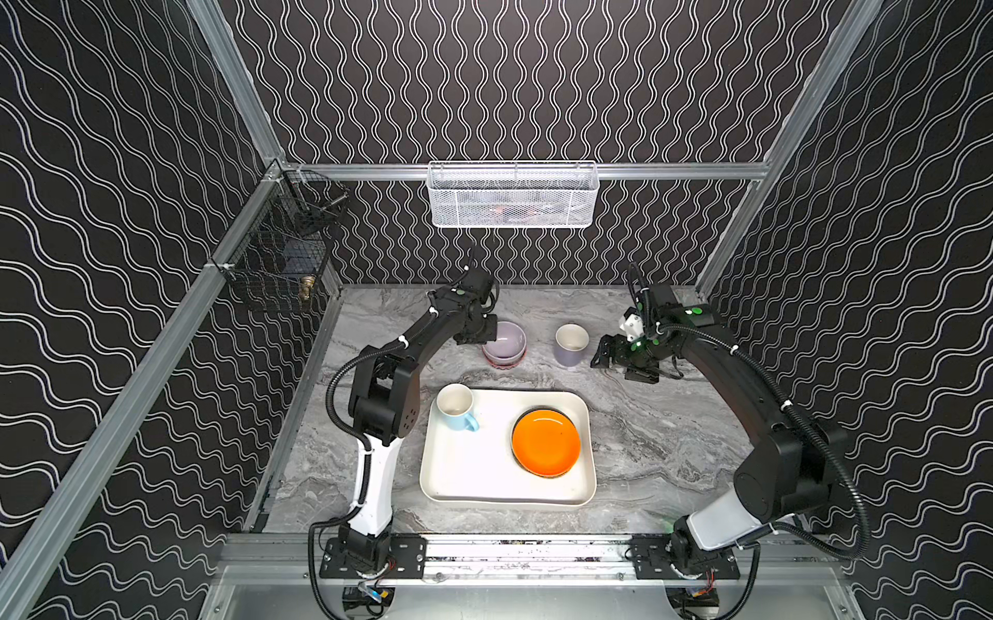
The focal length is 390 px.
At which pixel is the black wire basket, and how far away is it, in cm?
(284, 251), 92.6 cm
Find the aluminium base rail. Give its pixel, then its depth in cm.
(457, 560), 76.8 cm
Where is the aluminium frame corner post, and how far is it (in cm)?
(214, 30), 71.5 cm
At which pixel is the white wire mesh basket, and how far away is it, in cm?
(512, 195), 61.7 cm
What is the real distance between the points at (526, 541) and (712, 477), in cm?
44.0
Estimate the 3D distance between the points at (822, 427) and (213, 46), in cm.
116.4
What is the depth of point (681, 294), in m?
1.21
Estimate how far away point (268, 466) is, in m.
0.92
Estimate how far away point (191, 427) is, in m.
0.69
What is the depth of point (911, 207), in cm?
61.4
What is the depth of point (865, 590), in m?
0.70
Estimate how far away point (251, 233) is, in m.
0.79
